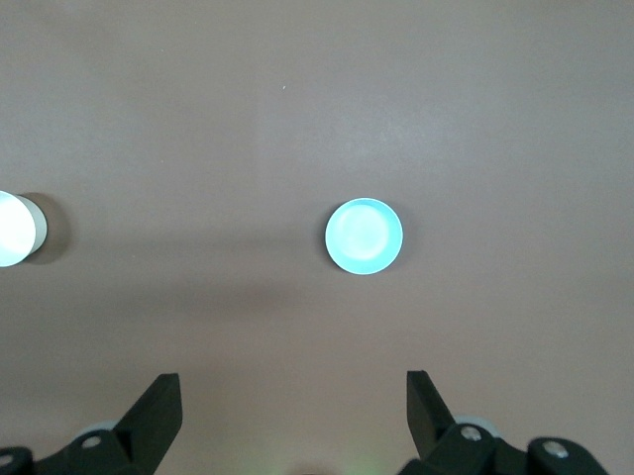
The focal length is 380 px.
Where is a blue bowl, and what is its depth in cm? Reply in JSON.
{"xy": [364, 230], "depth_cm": 62.5}
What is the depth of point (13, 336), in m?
0.66
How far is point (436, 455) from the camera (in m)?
0.10
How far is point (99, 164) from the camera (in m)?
0.61
